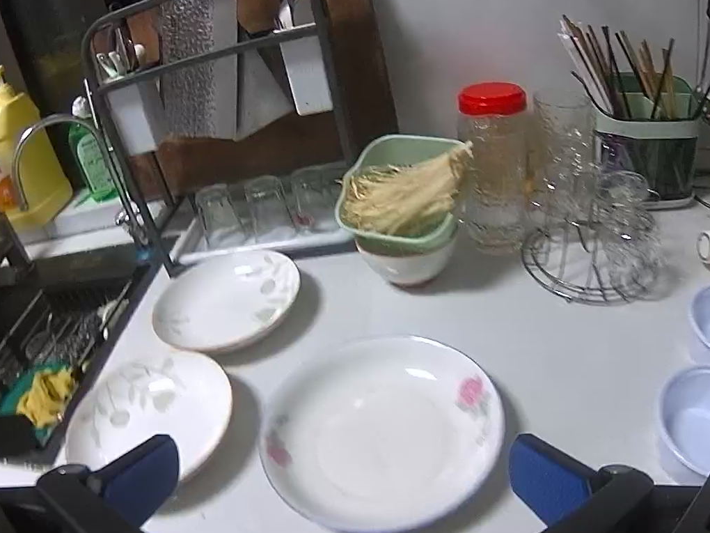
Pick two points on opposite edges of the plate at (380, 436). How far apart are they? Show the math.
Real size ≈ 20.1 cm
Edges: (261, 456), (503, 415)
Size in pixels = √((503 - 261)² + (456 - 415)²) = 245 px
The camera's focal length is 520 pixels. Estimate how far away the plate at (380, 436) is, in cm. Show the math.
Depth = focal length · real size / size in pixels = 520 · 20.1 / 245 = 42.7 cm
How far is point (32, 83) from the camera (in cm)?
83.2
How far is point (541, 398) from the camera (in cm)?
44.2
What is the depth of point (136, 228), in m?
0.767
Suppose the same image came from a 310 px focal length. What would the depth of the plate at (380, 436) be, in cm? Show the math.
Depth = focal length · real size / size in pixels = 310 · 20.1 / 245 = 25.4 cm
